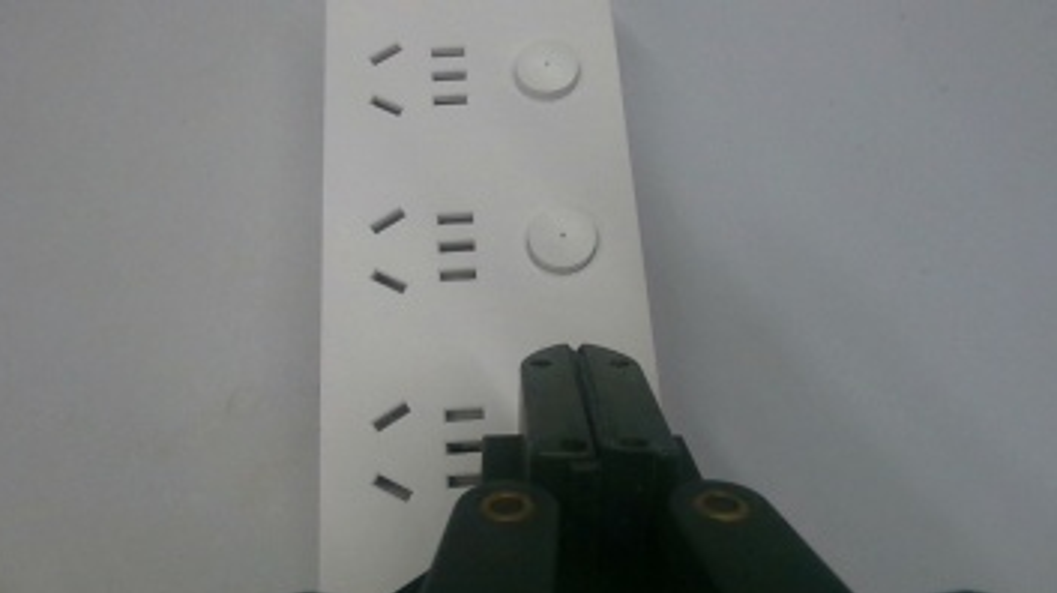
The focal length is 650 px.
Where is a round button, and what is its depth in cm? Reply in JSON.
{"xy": [546, 67], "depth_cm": 14.4}
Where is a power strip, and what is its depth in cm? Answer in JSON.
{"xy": [486, 250], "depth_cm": 13.4}
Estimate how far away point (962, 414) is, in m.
0.158
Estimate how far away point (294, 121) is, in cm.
17.8
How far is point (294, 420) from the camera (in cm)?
15.7
